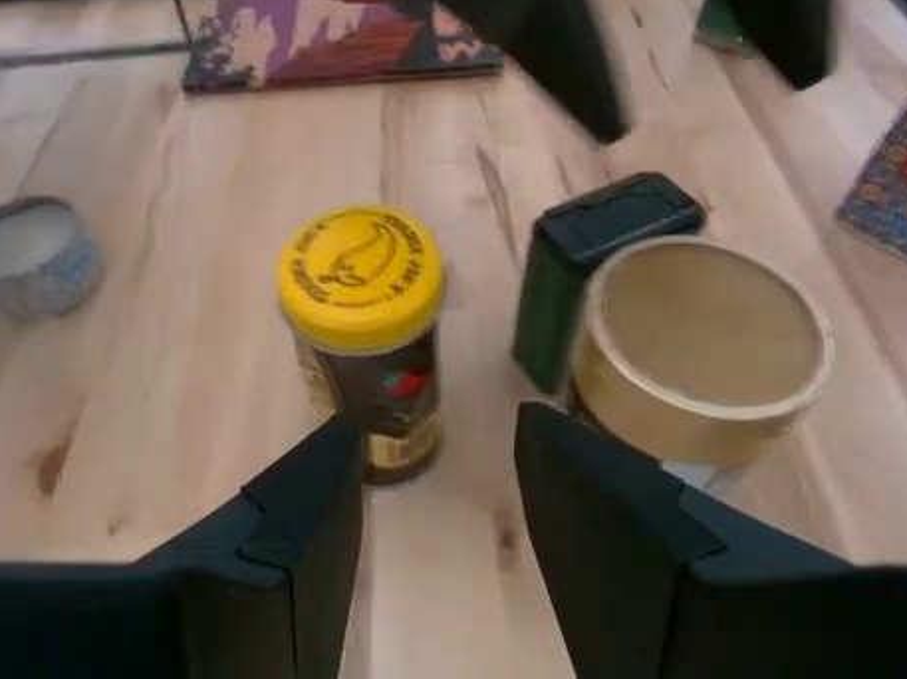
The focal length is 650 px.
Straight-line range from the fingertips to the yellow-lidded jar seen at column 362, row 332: 66 millimeters.
